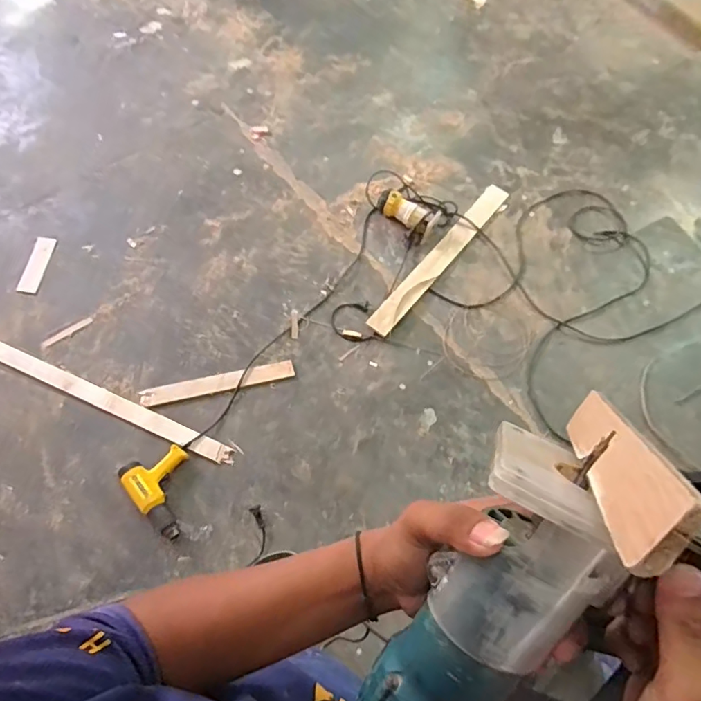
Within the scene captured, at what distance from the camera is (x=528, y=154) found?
230.4 cm

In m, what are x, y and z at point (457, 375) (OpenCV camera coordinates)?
(0.325, 0.096, 1.642)

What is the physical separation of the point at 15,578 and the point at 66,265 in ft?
3.443

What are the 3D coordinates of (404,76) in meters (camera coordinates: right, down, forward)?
(0.210, -1.158, 2.515)

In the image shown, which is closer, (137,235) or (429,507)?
(429,507)

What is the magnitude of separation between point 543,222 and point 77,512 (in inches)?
74.45

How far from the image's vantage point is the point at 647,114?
2.451 meters

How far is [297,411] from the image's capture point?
1542 millimetres

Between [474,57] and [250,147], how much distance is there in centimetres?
115.7

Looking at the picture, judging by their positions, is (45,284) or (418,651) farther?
(45,284)

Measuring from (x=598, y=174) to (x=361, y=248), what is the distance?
1083 mm

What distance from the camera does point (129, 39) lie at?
2.446m

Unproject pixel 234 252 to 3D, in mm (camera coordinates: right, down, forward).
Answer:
(-418, -324, 1836)

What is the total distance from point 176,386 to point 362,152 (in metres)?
1.228

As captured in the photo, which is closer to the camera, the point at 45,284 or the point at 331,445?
the point at 331,445

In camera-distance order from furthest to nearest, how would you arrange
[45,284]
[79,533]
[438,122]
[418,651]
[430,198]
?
[438,122], [430,198], [45,284], [79,533], [418,651]

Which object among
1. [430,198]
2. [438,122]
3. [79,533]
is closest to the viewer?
[79,533]

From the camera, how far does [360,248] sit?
1898 millimetres

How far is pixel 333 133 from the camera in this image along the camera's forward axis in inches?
86.77

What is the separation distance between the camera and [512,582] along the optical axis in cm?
23.9

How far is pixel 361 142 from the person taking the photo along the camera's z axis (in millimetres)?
2196

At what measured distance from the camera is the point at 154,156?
6.852 ft

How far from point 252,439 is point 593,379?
111.6cm
